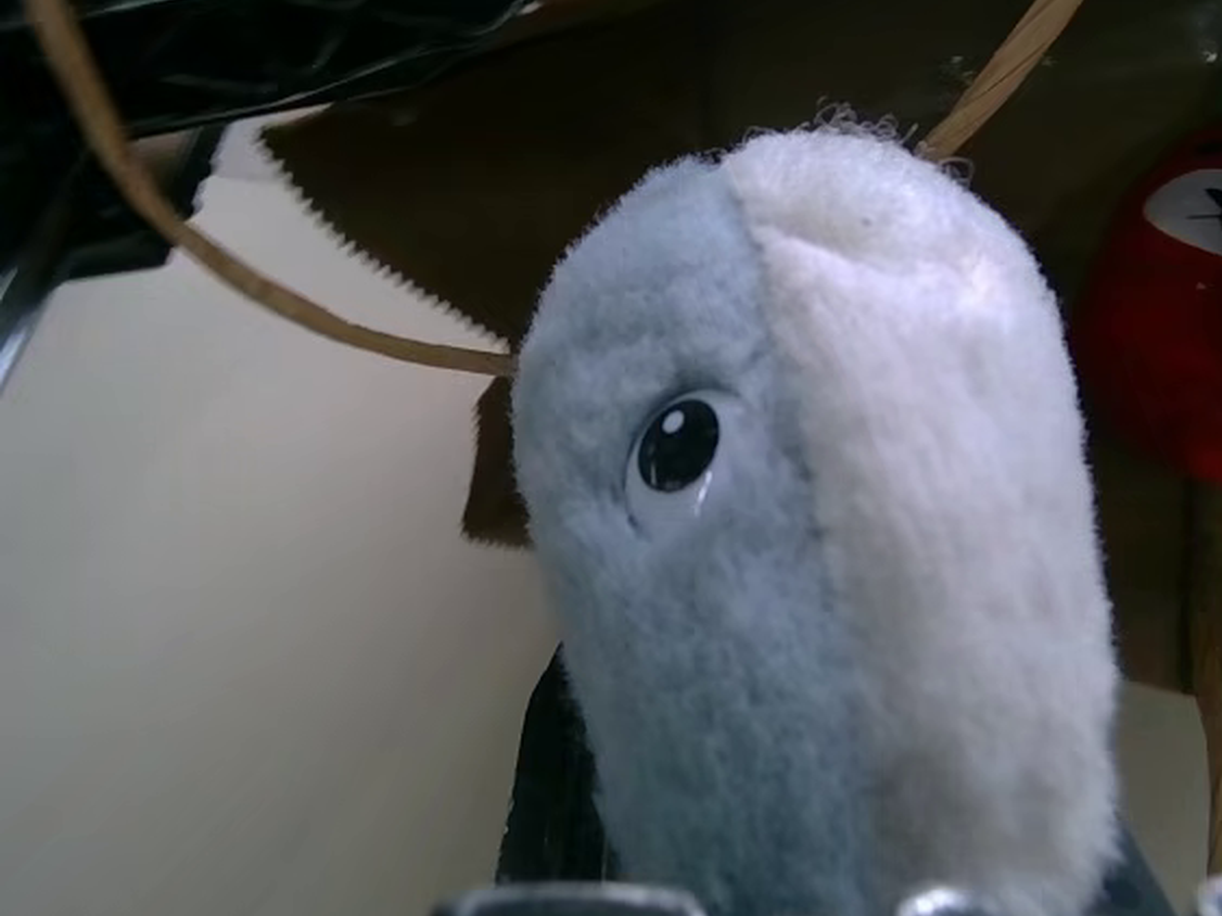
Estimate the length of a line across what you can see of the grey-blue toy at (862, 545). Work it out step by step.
True size ≈ 4.1 cm
Endpoints: (549, 594), (1094, 510)
Size in pixels = √((1094 − 549)² + (594 − 510)²) = 551 px
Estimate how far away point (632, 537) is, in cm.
6.2
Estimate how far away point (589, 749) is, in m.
0.064
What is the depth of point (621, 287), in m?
0.065
